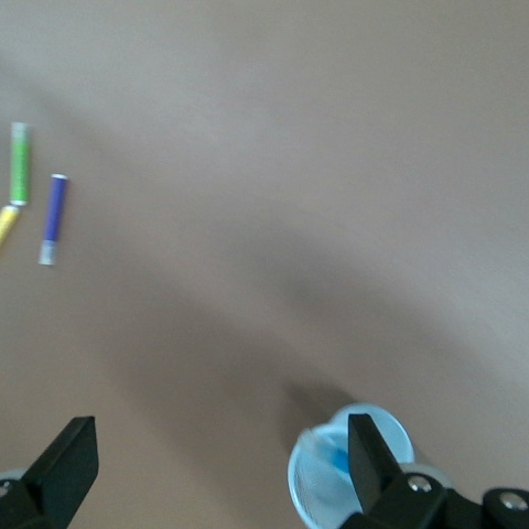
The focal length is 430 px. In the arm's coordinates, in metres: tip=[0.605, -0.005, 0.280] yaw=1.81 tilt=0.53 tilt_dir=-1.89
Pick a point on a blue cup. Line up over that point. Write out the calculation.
Blue cup: at (336, 475)
Spot straight below the gripper: (368, 364)
Gap right in the image ≈ -0.029 m
Gap up in the image ≈ -0.100 m
Image right, in the arm's axes = (cos(yaw), sin(yaw)) = (cos(1.81), sin(1.81)) = (-0.237, 0.972)
Image up, in the arm's axes = (-sin(yaw), cos(yaw)) = (-0.972, -0.237)
Move = gap right × image right + gap up × image up = -0.029 × (-0.237, 0.972) + (-0.100) × (-0.972, -0.237) = (0.104, -0.004) m
New position = tip + move = (0.605, -0.005) + (0.104, -0.004) = (0.709, -0.009) m
Distance to move = √(0.104² + (-0.004)²) = 0.104 m
Lined up before the move (within 0.02 m)? 0.104 ≥ 0.02, so no
